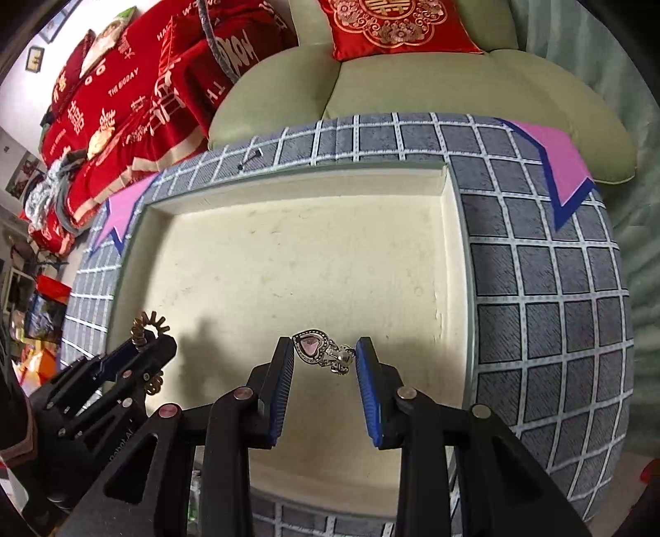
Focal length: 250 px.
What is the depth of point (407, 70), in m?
0.379
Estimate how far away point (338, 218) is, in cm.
17.8
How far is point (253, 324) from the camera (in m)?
0.169
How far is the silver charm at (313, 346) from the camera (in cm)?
12.9
